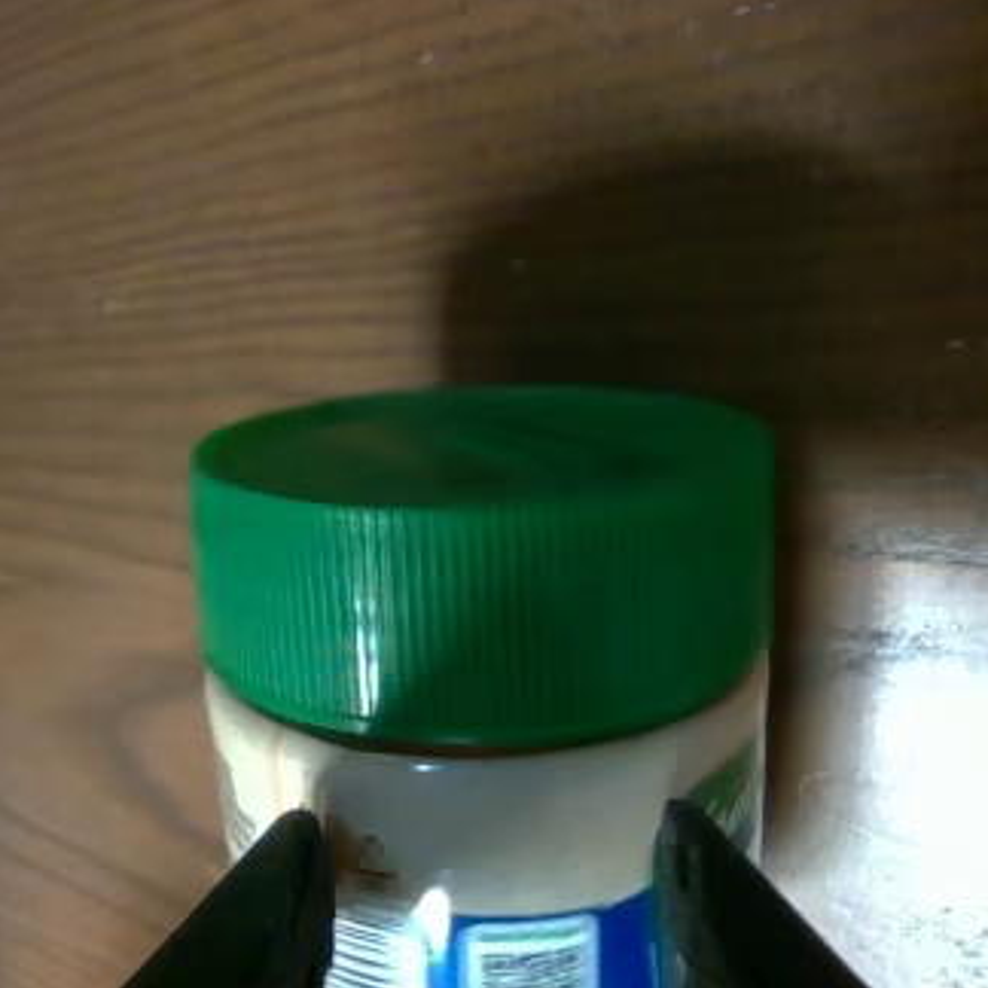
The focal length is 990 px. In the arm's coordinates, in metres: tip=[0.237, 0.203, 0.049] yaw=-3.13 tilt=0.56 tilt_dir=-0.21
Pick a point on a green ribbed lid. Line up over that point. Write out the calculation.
Green ribbed lid: at (486, 550)
Going straight down, the gripper lands at: (474, 893)
Gap right in the picture ≈ -0.002 m
Gap up in the picture ≈ 0.033 m
Picture right, in the arm's axes = (cos(yaw), sin(yaw)) = (cos(-3.13), sin(-3.13)) = (-1.000, -0.012)
Picture up, in the arm's axes = (-sin(yaw), cos(yaw)) = (0.012, -1.000)
Move = gap right × picture right + gap up × picture up = -0.002 × (-1.000, -0.012) + 0.033 × (0.012, -1.000) = (0.002, -0.033) m
Target = tip + move = (0.237, 0.203) + (0.002, -0.033) = (0.239, 0.170) m
Distance to move = √(0.002² + (-0.033)²) = 0.033 m
Lined up before moving (within 0.02 m)? 0.033 ≥ 0.02, so no
